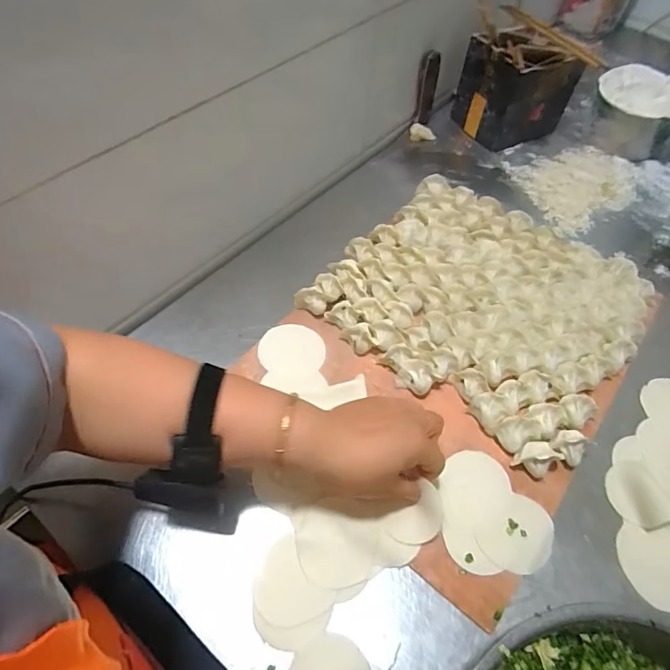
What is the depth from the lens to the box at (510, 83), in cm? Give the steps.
Opposite edges: (532, 32), (476, 142)
Actual span across the line of sight ~ 20.4 cm
Span in pixels = sqrt((532 - 476)**2 + (142 - 32)**2) = 123 px
Focal length ~ 440 px
Distance from the camera = focal length * actual span / span in pixels = 440 * 20.4 / 123 = 73.0 cm
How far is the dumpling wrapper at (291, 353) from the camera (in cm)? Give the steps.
Opposite edges: (257, 349), (326, 349)
Actual span across the line of sight ~ 8.1 cm
Span in pixels = 326 - 257 = 69 px
Distance from the camera = focal length * actual span / span in pixels = 440 * 8.1 / 69 = 51.7 cm
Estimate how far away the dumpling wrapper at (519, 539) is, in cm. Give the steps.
Opposite edges: (546, 511), (495, 564)
Actual span across the line of sight ~ 7.1 cm
Span in pixels = sqrt((546 - 495)**2 + (564 - 511)**2) = 74 px
Distance from the camera = focal length * actual span / span in pixels = 440 * 7.1 / 74 = 42.2 cm
